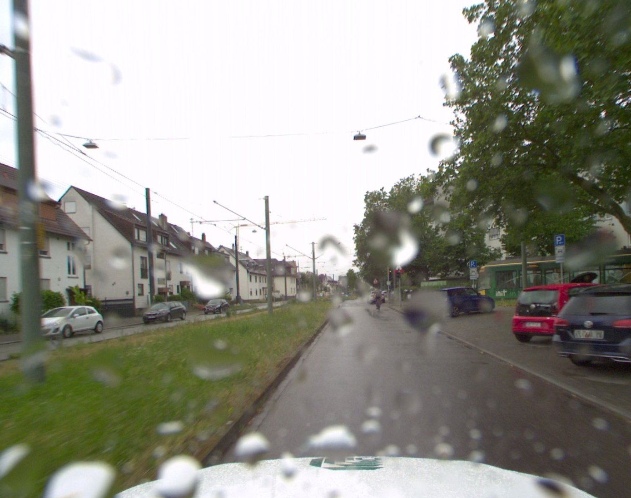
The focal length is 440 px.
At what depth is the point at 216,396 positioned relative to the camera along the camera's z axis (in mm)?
5436

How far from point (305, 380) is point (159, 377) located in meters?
2.38

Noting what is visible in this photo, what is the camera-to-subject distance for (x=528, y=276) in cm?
2835

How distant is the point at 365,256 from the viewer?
7576cm

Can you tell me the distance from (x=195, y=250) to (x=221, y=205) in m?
37.4

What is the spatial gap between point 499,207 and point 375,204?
1968 inches

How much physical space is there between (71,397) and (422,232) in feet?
158

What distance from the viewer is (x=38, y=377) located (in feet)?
21.6

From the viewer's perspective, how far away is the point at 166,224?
60.1m

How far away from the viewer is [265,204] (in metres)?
25.5

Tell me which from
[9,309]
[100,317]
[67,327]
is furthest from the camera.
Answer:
[9,309]

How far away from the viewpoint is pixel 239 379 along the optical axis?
6726 mm

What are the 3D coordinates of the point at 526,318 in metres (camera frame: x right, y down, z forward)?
(5.17, 1.69, 10.38)

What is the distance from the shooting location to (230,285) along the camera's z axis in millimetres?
76126

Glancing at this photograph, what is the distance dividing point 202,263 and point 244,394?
59084 mm

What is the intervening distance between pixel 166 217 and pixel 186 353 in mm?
54848

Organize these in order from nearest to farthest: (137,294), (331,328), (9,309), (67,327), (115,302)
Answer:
1. (331,328)
2. (67,327)
3. (9,309)
4. (115,302)
5. (137,294)

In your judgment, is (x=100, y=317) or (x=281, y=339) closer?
(x=281, y=339)

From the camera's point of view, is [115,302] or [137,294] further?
[137,294]

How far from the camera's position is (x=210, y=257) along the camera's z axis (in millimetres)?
65427

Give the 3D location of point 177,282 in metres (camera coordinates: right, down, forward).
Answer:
(-16.45, 4.14, 53.93)

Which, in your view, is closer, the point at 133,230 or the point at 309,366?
the point at 309,366

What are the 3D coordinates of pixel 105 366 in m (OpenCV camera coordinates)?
(-3.43, 1.91, 7.29)
